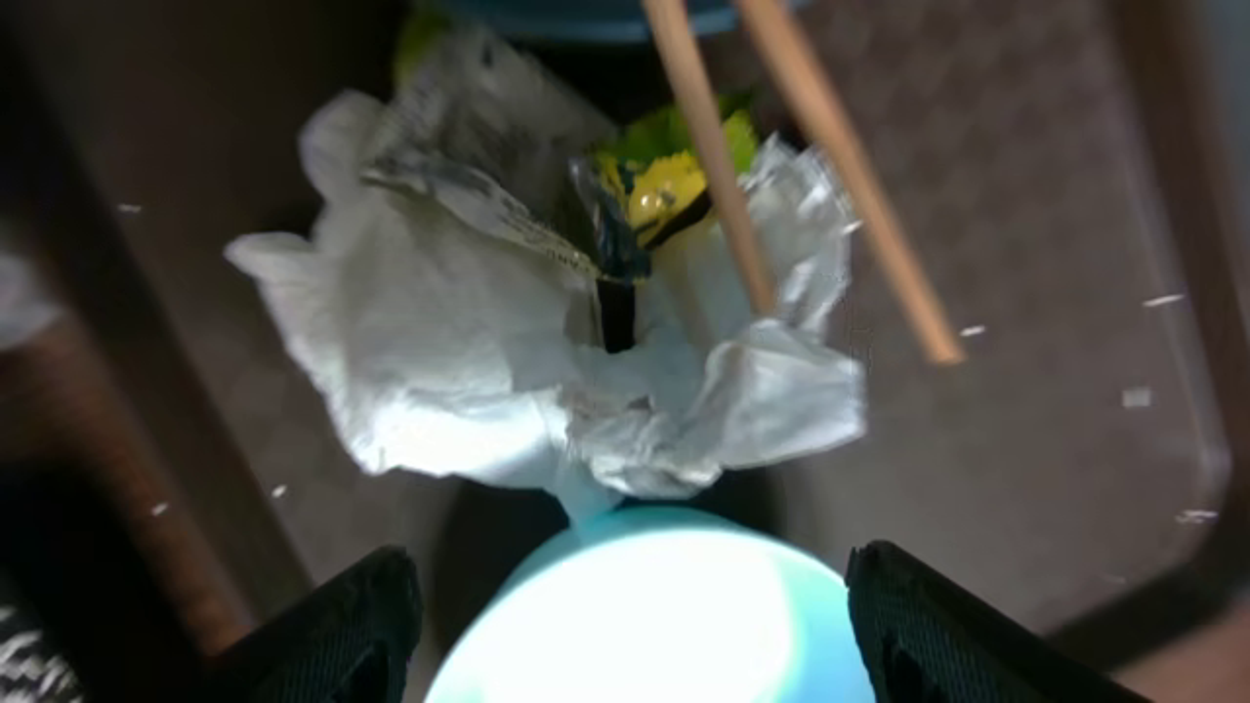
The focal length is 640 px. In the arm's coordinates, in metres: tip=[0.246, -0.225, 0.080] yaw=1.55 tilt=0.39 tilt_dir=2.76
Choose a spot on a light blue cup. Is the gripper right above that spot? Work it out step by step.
Light blue cup: at (661, 606)
Where the gripper would land: (592, 477)
Error right in the picture ≈ 0.022 m
Error up in the picture ≈ -0.047 m
Picture right, in the arm's axes = (cos(yaw), sin(yaw)) = (cos(1.55), sin(1.55)) = (0.021, 1.000)
Picture up, in the arm's axes = (-sin(yaw), cos(yaw)) = (-1.000, 0.021)
Move = error right * picture right + error up * picture up = 0.022 * (0.021, 1.000) + (-0.047) * (-1.000, 0.021) = (0.047, 0.021) m
New position = tip + move = (0.246, -0.225) + (0.047, 0.021) = (0.293, -0.204) m
Length of the move = sqrt(0.047^2 + 0.021^2) = 0.051 m
Lined up (within 0.02 m)? 0.051 >= 0.02, so no
